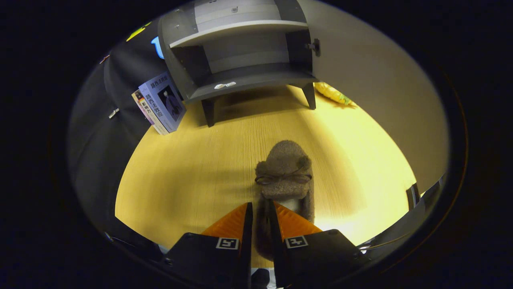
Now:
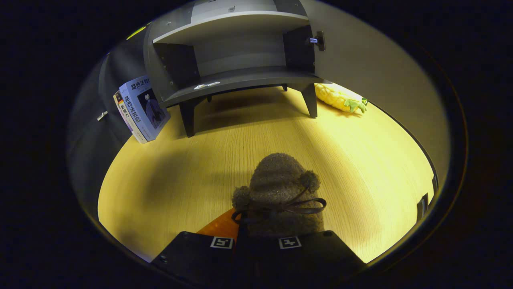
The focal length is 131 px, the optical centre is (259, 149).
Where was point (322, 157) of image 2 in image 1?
[318, 142]
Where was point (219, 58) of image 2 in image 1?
[227, 56]
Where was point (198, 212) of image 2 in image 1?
[224, 184]
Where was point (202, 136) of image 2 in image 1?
[220, 126]
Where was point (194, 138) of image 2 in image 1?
[214, 127]
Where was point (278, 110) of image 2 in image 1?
[283, 102]
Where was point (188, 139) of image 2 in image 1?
[209, 129]
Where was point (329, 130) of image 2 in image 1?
[326, 120]
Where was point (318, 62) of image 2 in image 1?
[315, 66]
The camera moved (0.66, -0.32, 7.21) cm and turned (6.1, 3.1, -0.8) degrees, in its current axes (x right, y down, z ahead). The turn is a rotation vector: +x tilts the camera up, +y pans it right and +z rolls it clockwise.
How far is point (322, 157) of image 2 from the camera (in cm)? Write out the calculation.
Same point in image 1: (318, 142)
Lens distortion: too large to triangulate
Estimated depth ≈ 20.8 cm
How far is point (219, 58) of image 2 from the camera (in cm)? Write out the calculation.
Same point in image 1: (227, 56)
Lens distortion: too large to triangulate
Estimated depth ≈ 36.7 cm
